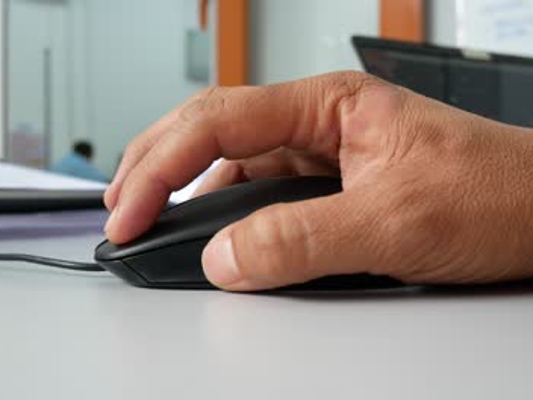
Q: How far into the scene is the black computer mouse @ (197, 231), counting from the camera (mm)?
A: approximately 363 millimetres
